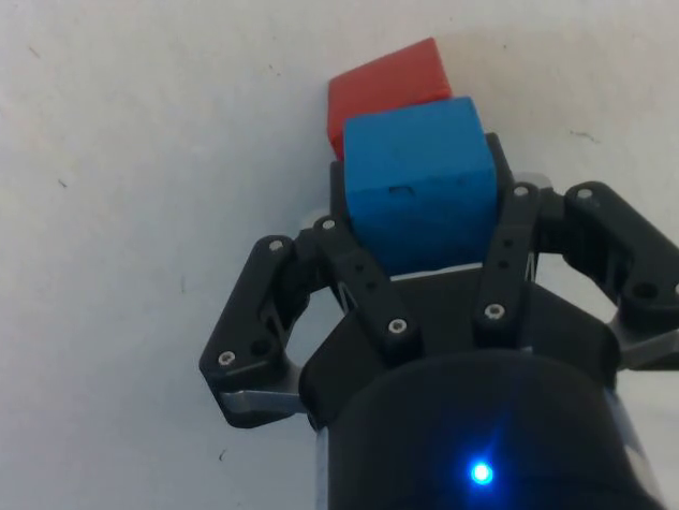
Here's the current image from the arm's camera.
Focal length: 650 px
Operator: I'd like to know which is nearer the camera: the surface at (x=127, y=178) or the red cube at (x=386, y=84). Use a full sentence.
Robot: From the camera's viewpoint, the closer of the surface at (x=127, y=178) and the red cube at (x=386, y=84) is the red cube at (x=386, y=84).
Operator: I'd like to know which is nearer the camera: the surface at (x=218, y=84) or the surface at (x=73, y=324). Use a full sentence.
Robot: From the camera's viewpoint, the closer of the surface at (x=218, y=84) and the surface at (x=73, y=324) is the surface at (x=218, y=84).
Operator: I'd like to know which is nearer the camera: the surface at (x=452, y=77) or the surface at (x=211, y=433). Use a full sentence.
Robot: From the camera's viewpoint, the closer of the surface at (x=452, y=77) and the surface at (x=211, y=433) is the surface at (x=452, y=77).
